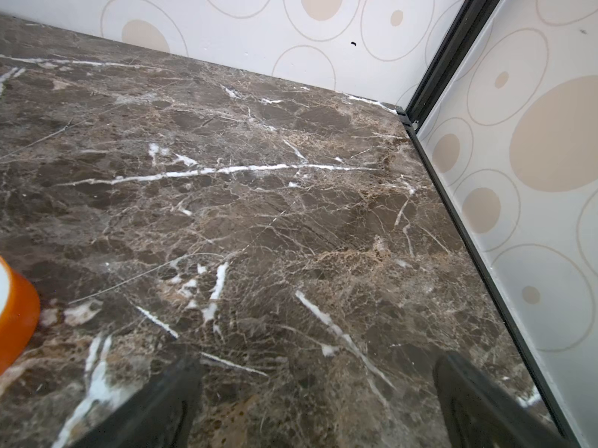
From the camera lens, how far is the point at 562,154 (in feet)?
0.772

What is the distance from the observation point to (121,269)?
0.555ft

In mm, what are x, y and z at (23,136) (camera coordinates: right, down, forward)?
(-214, -64, 213)

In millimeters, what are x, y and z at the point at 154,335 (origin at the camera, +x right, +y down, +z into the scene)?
(-82, 60, 152)

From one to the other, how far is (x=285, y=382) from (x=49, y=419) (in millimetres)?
109

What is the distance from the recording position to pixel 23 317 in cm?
13.1

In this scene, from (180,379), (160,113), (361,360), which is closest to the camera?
(180,379)

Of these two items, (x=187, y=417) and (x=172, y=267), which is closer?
(x=187, y=417)

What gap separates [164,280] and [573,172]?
37.0 centimetres

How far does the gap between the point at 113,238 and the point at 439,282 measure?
255 mm

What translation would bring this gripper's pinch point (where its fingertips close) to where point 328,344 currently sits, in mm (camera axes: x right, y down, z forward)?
(12, 25, 72)

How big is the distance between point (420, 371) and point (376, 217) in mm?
127

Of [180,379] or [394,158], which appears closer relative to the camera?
[180,379]

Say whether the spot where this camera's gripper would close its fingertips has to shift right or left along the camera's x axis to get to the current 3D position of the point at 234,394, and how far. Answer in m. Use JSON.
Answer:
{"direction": "left", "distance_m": 0.043}

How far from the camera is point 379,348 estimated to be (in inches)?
6.76

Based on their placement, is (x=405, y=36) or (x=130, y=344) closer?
(x=130, y=344)

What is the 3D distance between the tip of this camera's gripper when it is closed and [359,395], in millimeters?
81

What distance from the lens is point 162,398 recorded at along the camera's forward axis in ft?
0.251

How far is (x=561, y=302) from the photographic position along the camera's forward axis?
0.229m

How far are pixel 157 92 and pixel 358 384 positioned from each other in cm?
32.0

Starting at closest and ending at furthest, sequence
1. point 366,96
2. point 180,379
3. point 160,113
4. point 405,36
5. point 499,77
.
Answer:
point 180,379 < point 160,113 < point 499,77 < point 405,36 < point 366,96

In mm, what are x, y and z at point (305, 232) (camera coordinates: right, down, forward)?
(6, 6, 216)

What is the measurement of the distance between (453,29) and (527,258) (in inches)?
12.59

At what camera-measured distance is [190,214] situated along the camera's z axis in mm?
203

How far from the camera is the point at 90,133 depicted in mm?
229

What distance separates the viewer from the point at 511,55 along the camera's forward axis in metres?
0.293

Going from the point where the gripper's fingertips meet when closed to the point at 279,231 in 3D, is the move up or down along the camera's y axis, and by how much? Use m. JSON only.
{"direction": "up", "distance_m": 0.044}
